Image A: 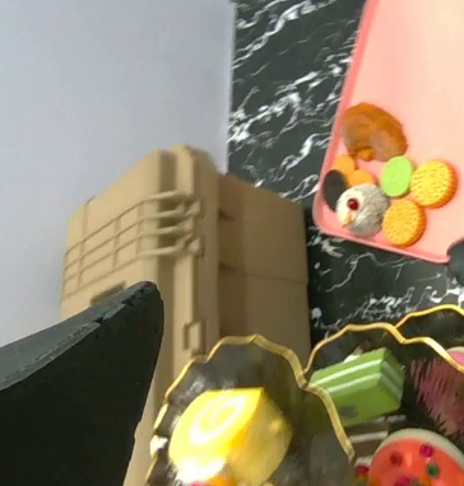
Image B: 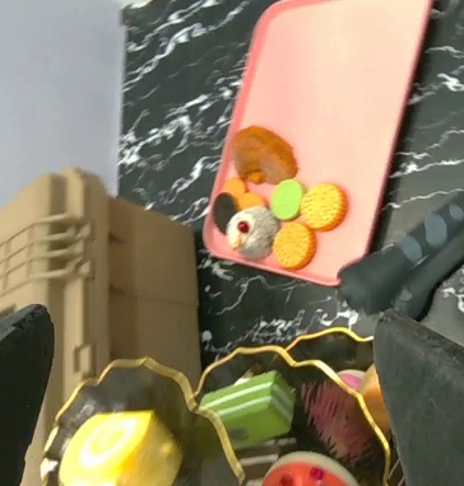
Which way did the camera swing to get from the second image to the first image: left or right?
left
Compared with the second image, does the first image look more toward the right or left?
left
